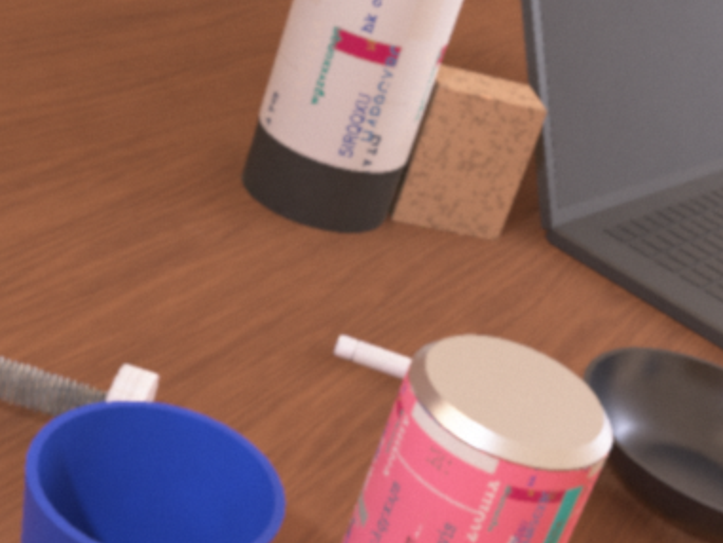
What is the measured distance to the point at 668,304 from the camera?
78.5cm

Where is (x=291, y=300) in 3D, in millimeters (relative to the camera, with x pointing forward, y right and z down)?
(670, -35, 14)

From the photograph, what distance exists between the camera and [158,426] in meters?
0.43

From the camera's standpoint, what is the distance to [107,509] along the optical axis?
0.43m

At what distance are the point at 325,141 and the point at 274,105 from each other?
38mm

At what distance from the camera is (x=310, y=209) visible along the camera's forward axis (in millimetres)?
743

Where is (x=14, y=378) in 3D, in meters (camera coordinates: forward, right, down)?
(0.507, -0.128, 0.039)

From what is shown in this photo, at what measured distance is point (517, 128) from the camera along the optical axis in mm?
771

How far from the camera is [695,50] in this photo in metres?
0.99

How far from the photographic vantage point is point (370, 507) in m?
0.42

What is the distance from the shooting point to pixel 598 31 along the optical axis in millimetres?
867

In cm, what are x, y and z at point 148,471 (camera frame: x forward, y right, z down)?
(43.2, -6.7, 6.3)

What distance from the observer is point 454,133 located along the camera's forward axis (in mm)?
765

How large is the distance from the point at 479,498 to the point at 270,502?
63mm
